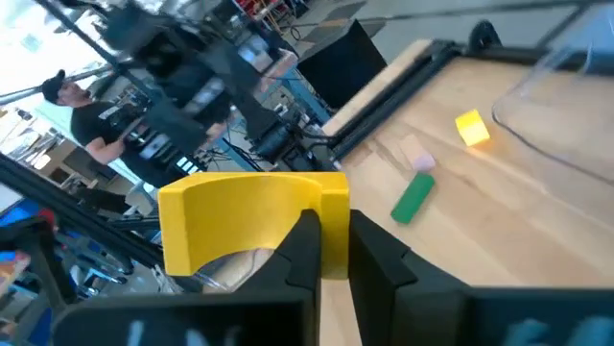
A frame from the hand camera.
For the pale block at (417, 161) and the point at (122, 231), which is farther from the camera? point at (122, 231)
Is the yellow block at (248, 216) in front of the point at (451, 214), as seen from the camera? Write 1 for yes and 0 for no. 1
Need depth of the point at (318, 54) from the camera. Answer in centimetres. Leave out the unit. 240.7
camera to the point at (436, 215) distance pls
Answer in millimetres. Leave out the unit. 385
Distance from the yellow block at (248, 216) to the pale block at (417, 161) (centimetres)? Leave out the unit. 37.3
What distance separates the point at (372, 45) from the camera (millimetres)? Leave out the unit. 2410
